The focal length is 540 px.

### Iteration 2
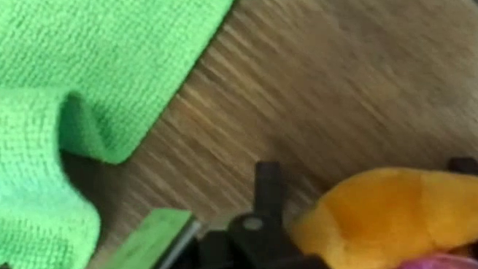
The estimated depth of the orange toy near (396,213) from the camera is 0.134 m.

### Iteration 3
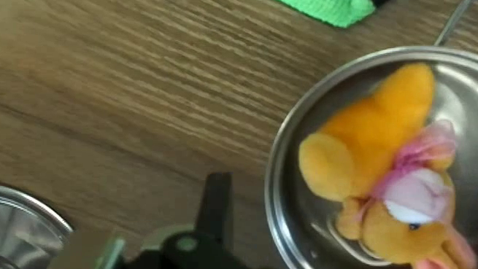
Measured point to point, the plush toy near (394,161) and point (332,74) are 0.039 m apart.
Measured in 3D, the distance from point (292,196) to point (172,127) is 0.056 m.
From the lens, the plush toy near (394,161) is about 0.178 m away.
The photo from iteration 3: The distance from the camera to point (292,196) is 0.208 m.
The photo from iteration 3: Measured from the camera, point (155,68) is 0.214 m away.
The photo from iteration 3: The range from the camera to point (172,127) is 0.219 m.
